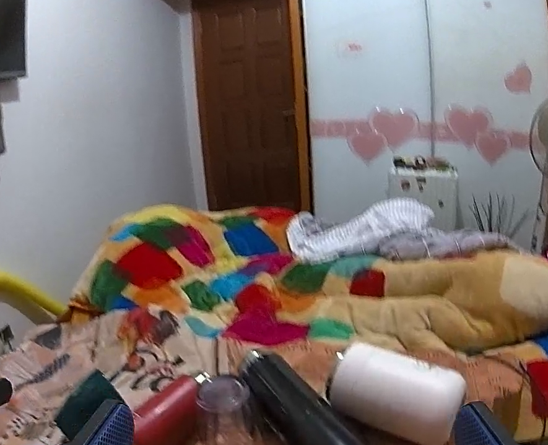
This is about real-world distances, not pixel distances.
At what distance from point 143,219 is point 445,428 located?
993 millimetres

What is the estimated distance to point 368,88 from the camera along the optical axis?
2037 mm

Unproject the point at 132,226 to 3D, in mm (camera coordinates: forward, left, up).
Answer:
(1059, 406, 1)

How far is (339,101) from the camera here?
2.102m

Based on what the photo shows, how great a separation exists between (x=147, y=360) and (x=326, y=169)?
70.21 inches

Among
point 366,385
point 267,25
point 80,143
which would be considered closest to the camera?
point 366,385

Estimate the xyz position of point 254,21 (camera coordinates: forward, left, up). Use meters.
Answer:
(2.646, 0.162, 1.556)

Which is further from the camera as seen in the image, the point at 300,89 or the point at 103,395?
the point at 300,89

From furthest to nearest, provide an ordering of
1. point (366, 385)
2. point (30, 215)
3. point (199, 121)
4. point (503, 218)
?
point (199, 121) > point (503, 218) > point (30, 215) > point (366, 385)

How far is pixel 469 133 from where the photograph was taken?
1930 millimetres

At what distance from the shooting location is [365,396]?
34.0 cm

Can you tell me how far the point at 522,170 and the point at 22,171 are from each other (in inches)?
99.80

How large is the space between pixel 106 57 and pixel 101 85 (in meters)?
0.188

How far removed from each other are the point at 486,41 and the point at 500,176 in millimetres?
803

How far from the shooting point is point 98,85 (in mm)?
1887

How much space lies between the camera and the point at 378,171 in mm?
2145

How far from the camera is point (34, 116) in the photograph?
144.3 cm

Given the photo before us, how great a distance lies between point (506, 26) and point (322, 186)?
1505 millimetres

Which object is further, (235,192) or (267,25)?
(235,192)

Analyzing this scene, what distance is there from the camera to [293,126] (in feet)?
9.151

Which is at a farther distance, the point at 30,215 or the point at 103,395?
the point at 30,215

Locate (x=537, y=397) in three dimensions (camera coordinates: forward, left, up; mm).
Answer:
(457, -423, -257)

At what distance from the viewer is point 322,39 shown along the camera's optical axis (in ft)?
6.636
